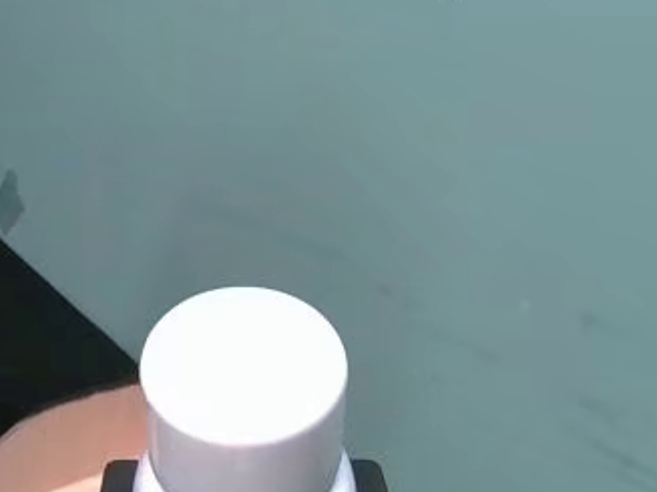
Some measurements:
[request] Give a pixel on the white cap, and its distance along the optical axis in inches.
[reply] (244, 386), 5 inches
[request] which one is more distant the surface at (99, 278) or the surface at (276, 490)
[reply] the surface at (99, 278)
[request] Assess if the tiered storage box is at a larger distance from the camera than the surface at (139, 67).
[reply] tiered storage box not found
